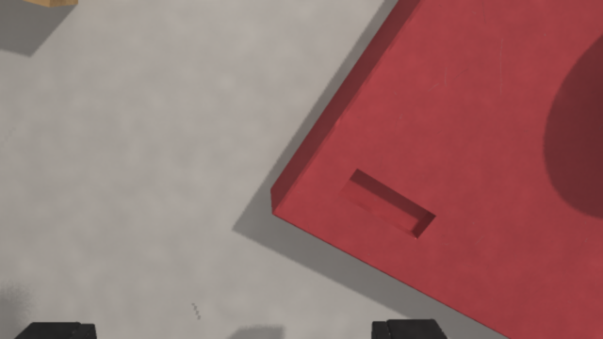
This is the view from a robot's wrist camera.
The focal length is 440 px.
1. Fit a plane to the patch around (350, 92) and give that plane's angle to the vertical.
roughly 1 deg
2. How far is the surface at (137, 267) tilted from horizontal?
roughly 0 deg
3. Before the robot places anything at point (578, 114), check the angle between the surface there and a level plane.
roughly 0 deg
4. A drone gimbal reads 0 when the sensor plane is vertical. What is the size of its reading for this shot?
roughly 67 deg
